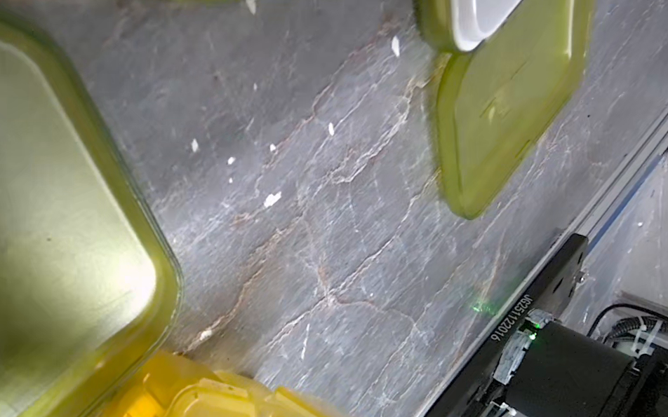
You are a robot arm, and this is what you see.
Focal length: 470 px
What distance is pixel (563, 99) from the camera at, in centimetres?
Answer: 24.5 centimetres
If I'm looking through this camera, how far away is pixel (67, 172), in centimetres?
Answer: 8.1 centimetres
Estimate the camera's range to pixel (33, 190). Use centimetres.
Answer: 7.7 centimetres
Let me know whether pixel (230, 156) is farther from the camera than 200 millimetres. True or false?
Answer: false
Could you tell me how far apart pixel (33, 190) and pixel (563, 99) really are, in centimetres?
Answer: 23.0 centimetres
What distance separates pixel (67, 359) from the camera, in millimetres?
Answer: 89 millimetres
